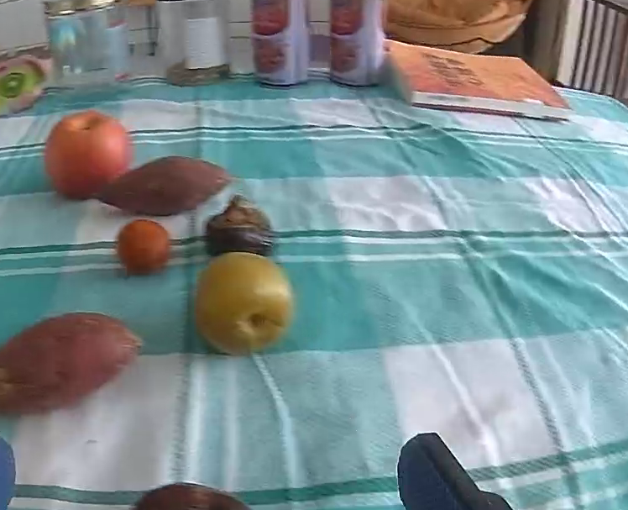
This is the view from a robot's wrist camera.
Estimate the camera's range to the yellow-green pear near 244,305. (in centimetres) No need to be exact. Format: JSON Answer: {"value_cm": 23}
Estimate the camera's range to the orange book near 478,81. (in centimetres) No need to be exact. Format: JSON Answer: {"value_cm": 56}
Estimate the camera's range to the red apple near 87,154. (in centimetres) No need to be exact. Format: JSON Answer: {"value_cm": 34}
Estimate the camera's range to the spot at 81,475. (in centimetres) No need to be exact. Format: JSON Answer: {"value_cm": 19}
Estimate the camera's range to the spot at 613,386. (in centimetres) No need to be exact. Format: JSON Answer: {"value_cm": 25}
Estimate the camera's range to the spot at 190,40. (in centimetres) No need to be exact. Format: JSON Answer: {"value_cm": 53}
